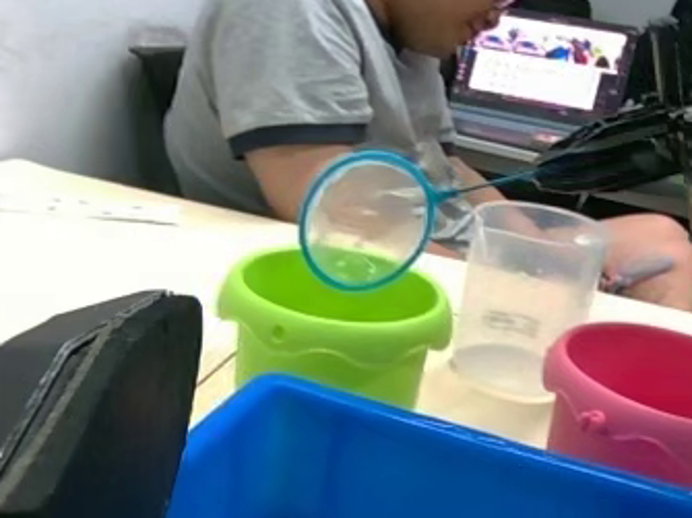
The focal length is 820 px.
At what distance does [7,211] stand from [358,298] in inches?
17.12

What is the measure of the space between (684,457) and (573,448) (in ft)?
0.181

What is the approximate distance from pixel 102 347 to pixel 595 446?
31.0 cm

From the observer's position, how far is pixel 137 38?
1.170m

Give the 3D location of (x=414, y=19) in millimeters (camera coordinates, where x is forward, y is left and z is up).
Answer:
(1003, -82, 294)

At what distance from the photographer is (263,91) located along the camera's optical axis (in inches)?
35.26

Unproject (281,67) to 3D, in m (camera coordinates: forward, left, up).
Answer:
(0.897, 0.070, 0.207)

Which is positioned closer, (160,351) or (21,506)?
(21,506)

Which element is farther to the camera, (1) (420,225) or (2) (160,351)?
(1) (420,225)

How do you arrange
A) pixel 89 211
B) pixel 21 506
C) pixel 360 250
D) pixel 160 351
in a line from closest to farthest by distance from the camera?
pixel 21 506
pixel 160 351
pixel 360 250
pixel 89 211

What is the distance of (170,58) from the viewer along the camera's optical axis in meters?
1.149

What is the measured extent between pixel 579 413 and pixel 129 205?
1.934 feet

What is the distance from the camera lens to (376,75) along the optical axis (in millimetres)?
960

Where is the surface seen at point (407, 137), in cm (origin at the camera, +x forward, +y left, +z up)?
(99.8, -7.4, 14.8)

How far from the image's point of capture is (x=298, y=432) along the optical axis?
32.9cm

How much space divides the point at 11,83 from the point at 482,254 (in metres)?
0.642

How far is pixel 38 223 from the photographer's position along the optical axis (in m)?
0.745

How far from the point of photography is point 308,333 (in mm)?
373

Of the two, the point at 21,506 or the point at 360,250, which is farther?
the point at 360,250

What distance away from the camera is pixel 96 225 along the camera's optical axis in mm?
761

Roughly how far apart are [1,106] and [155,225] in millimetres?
276

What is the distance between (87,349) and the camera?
7.7 centimetres

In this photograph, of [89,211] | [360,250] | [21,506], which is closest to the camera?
[21,506]
